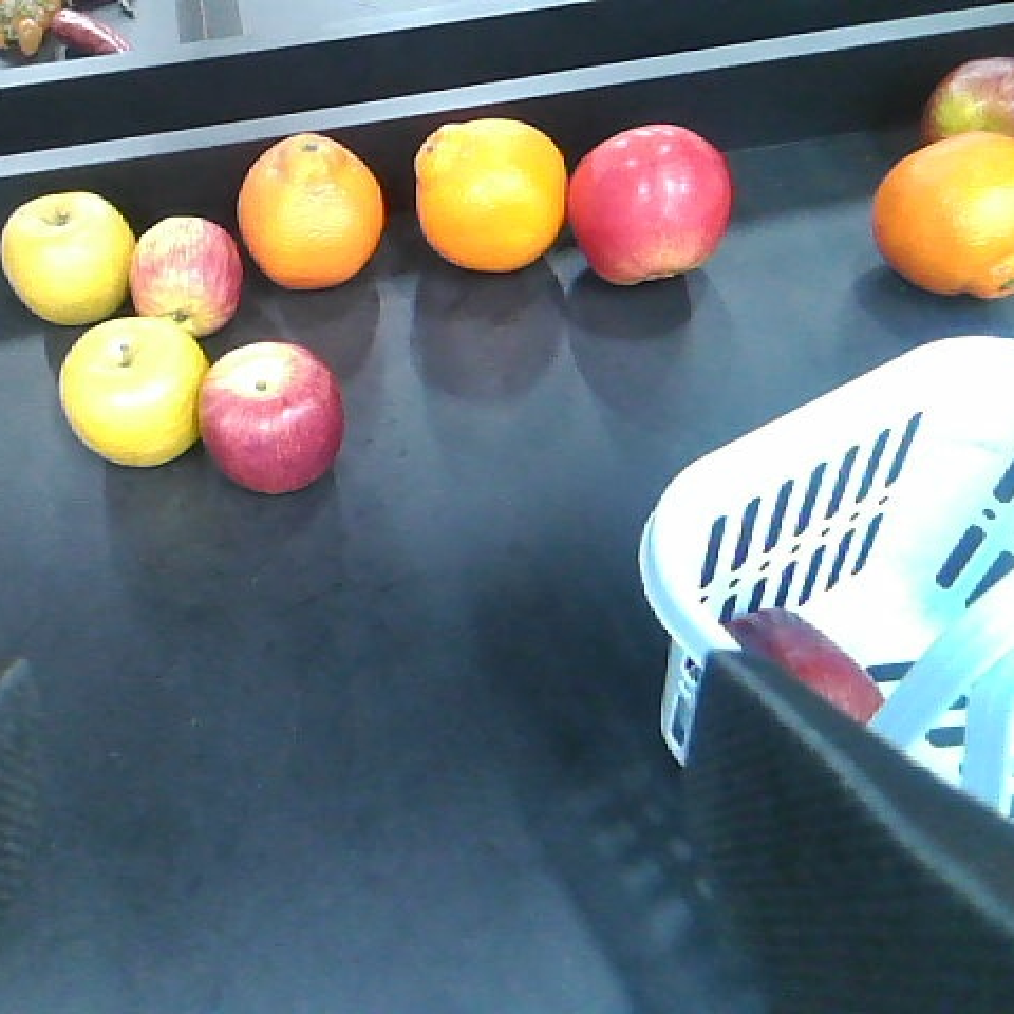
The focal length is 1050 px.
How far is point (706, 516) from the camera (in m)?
0.38
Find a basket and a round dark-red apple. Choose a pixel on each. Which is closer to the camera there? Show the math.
Basket: at (892, 512), depth ≈ 46.6 cm
Round dark-red apple: at (649, 191), depth ≈ 59.8 cm
Depths: 46.6 < 59.8
Answer: basket
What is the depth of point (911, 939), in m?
0.08
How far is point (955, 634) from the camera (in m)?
0.25
